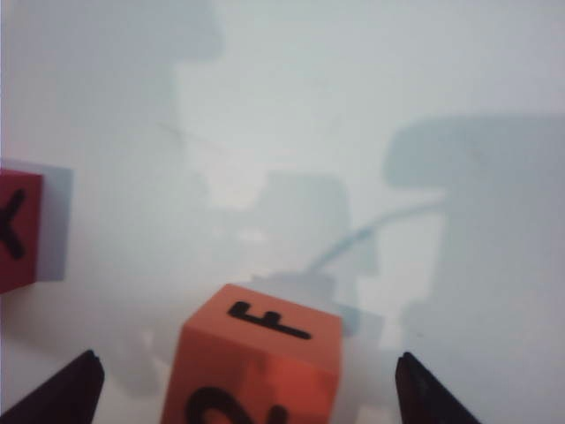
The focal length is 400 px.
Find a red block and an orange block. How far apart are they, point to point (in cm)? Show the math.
Red block: at (20, 187), depth ≈ 17.1 cm
Orange block: at (258, 359), depth ≈ 12.3 cm
Offset in the image plane ≈ 11.8 cm
Depth offset = 17.1 − 12.3 = 4.8 cm
Distance = √(offset in the image plane² + depth offset²) = √(11.8² + 4.8²) = 12.7 cm
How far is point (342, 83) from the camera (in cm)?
16.0
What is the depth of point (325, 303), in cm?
16.9
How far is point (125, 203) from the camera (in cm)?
17.7
